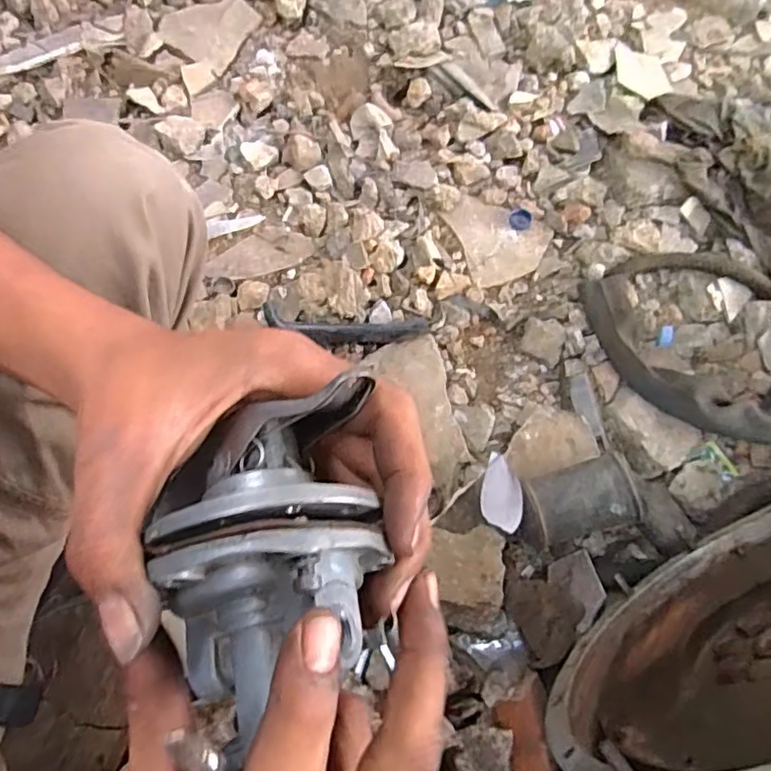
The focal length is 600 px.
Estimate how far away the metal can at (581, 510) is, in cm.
67.5
